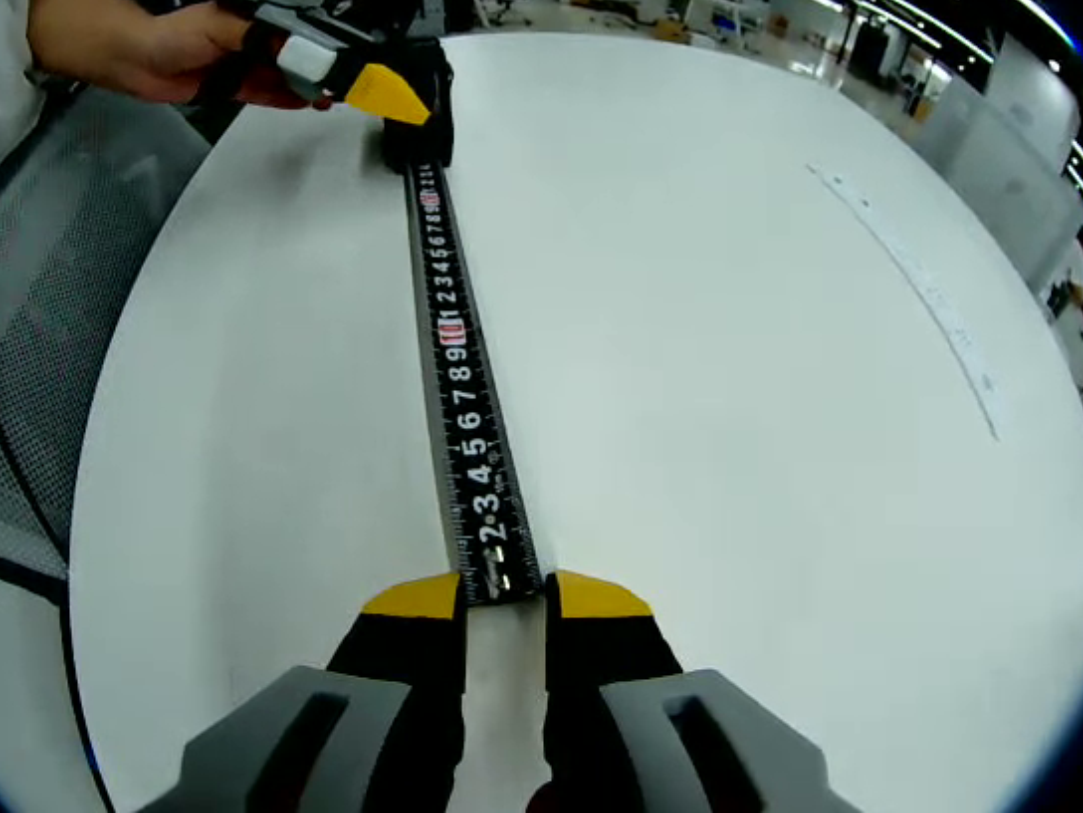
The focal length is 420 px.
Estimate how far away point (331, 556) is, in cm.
12.7
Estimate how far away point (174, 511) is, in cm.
12.9
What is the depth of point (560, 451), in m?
0.148
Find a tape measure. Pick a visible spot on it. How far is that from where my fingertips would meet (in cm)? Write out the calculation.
Where the fingertips would meet: at (522, 555), depth ≈ 12.5 cm
Tape measure: at (484, 513), depth ≈ 12.9 cm
Ahead = object depth − fingertip depth = 12.9 − 12.5 = 0.4 cm
Right of the fingertips ≈ -1.2 cm
Down from the fingertips ≈ -1.4 cm
Distance = √(ahead² + right² + down²) = √(0.4² + (-1.2)² + (-1.4)²) = 1.9 cm
